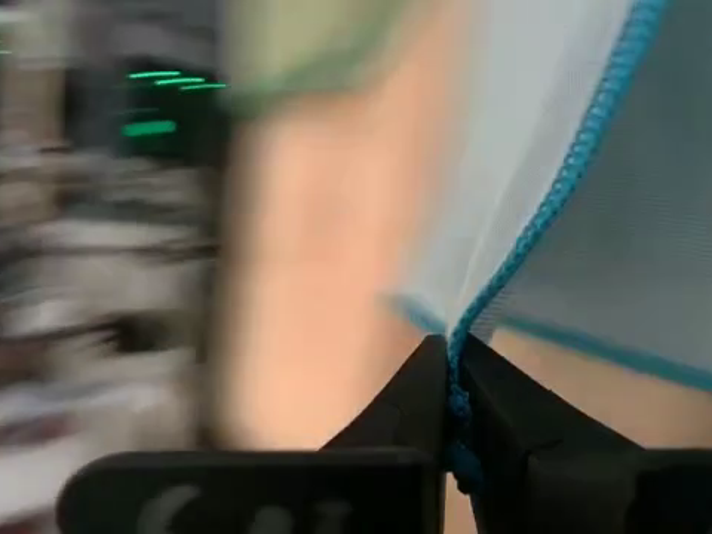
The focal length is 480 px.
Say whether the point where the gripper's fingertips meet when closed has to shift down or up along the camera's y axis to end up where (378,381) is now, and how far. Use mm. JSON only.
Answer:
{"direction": "down", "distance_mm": 40}

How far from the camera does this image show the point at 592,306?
0.15 m

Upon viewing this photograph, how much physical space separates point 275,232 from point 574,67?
0.24 metres

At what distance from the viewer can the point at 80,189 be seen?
9.016ft

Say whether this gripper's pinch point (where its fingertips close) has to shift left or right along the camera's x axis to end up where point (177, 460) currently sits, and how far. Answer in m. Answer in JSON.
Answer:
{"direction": "left", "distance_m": 0.034}

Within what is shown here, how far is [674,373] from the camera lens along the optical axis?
0.438 feet

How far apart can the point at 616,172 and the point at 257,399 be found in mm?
305

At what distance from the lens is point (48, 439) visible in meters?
3.34

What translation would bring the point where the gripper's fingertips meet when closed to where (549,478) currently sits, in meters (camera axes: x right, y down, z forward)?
(0.000, 0.003, -0.058)

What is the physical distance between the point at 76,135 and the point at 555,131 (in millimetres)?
2959

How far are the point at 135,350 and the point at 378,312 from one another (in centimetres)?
343.9

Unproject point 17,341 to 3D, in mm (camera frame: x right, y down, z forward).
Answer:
(-1922, 429, 2907)

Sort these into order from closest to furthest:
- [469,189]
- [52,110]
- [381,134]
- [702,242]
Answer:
[702,242] < [469,189] < [381,134] < [52,110]

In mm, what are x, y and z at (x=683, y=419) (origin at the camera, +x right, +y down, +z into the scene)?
(96, 45, 131)

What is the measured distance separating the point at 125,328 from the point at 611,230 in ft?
11.31

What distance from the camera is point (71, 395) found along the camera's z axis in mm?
3356

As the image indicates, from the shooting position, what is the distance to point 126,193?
2830 millimetres

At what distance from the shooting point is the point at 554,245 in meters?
0.17

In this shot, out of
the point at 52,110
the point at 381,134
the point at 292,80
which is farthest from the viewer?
the point at 52,110

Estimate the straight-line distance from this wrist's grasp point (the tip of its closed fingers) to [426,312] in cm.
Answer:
11.4

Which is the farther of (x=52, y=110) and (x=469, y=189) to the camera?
(x=52, y=110)

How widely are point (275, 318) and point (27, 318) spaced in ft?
10.23

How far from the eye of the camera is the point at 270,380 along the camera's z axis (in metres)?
0.35

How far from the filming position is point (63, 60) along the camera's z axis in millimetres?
2498

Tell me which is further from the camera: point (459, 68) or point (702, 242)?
point (459, 68)

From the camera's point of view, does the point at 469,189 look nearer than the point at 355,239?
Yes

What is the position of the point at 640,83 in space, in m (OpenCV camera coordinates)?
(0.089, -0.058, 0.143)
